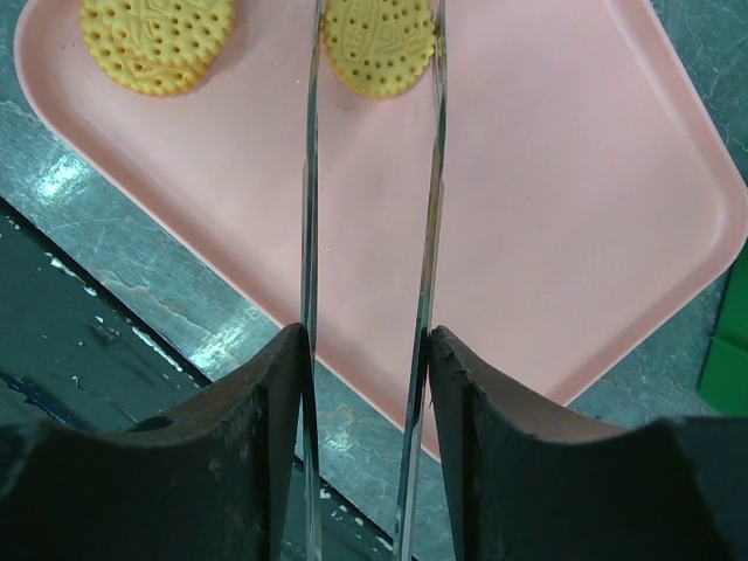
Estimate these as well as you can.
Is the round orange biscuit less than 20 cm from where the fingers end?
yep

